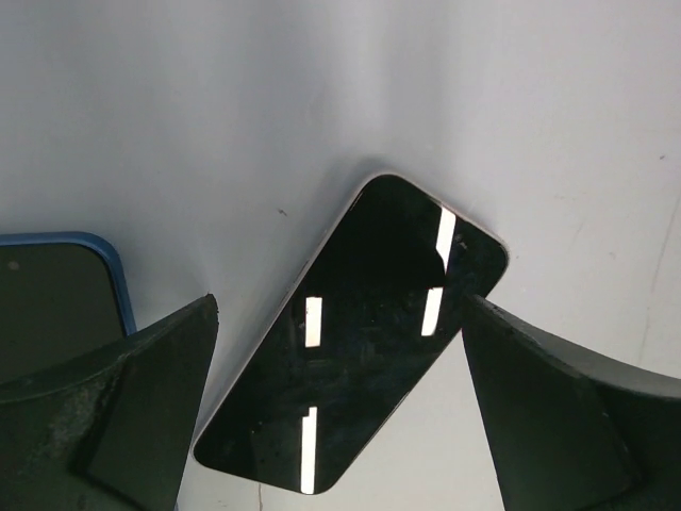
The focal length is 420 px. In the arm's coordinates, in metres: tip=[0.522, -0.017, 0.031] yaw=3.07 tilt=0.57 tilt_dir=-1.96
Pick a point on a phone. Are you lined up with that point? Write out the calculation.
Phone: pixel (372, 313)
Where the gripper would land: (335, 298)
Gap right in the picture ≈ 0.016 m
Gap up in the picture ≈ -0.008 m
Picture right, in the arm's axes = (cos(yaw), sin(yaw)) = (cos(3.07), sin(3.07)) = (-0.997, 0.072)
Picture up, in the arm's axes = (-sin(yaw), cos(yaw)) = (-0.072, -0.997)
Move = gap right × picture right + gap up × picture up = 0.016 × (-0.997, 0.072) + (-0.008) × (-0.072, -0.997) = (-0.015, 0.009) m
Goal = tip + move = (0.522, -0.017) + (-0.015, 0.009) = (0.507, -0.008) m
Length of the move = √((-0.015)² + 0.009²) = 0.017 m
Lined up (within 0.02 m)? 0.017 < 0.02, so yes
